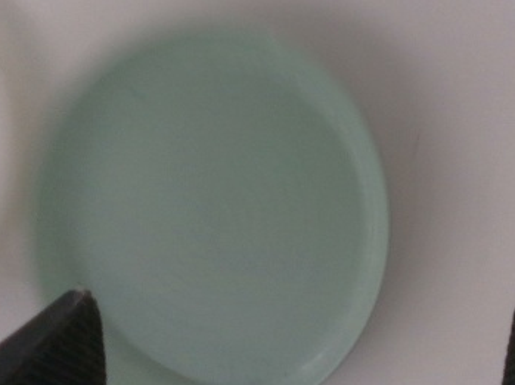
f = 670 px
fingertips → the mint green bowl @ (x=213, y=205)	208 mm.
